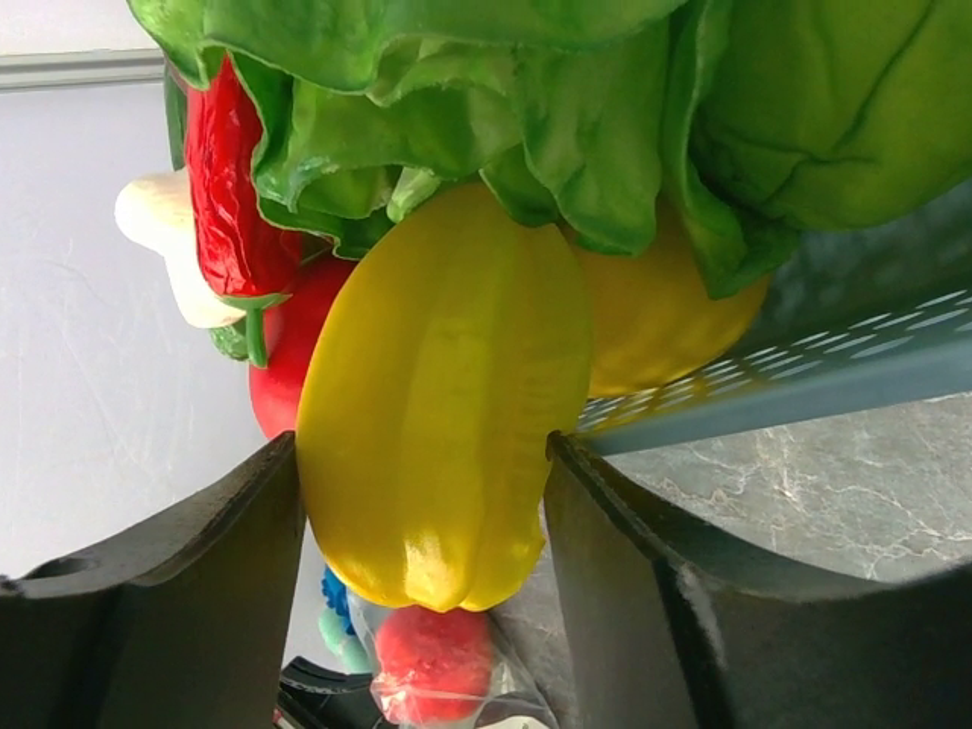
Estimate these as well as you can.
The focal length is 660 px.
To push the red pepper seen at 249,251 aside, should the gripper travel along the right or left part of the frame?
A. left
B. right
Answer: A.
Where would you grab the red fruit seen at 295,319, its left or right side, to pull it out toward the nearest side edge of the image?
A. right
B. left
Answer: B.
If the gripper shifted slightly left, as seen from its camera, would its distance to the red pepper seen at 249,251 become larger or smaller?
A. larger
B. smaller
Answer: B.
